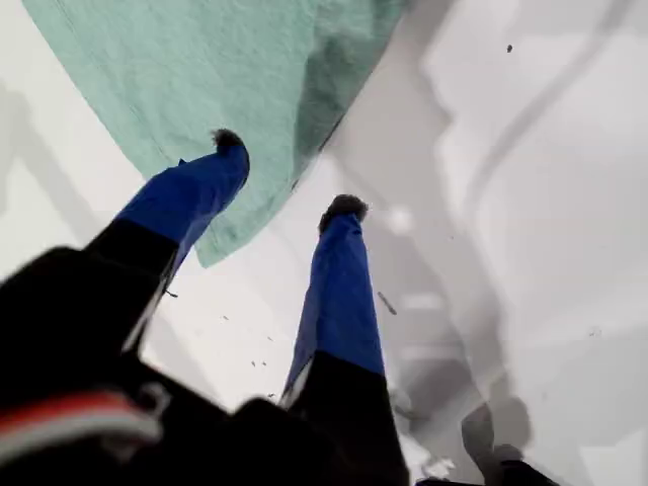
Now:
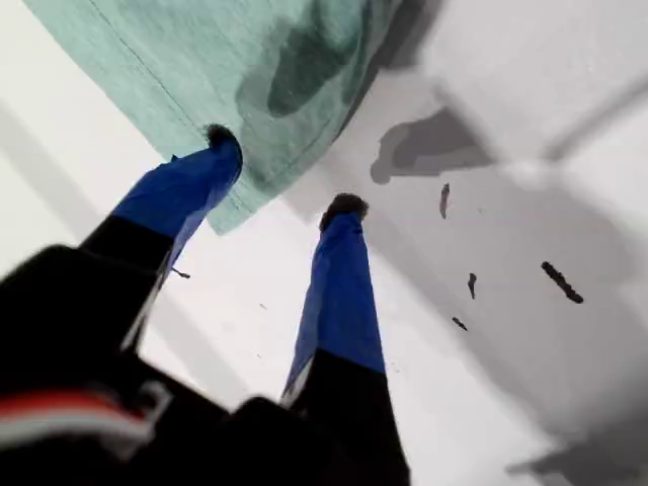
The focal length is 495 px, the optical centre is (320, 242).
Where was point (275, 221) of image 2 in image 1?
[248, 261]
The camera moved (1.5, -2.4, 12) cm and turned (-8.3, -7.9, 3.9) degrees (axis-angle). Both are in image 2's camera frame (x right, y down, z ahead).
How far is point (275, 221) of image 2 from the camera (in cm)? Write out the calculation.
In image 1: (248, 261)
Lens distortion: small
Corrected for the turn = (248, 261) rotated by (8.3, 7.9, -3.9) degrees = (316, 192)
Disparity in x = 316 − 275 = 41 px
Pixels from centre = 316 − 320 = -4 px
Depth = (focal length × move right − pixels from centre × move ahead) ÷ disparity = (495 × 1.5 − (-4) × 12) ÷ 41 = (742.5 − (-48)) ÷ 41 = 790.5 ÷ 41 = 19.3 cm
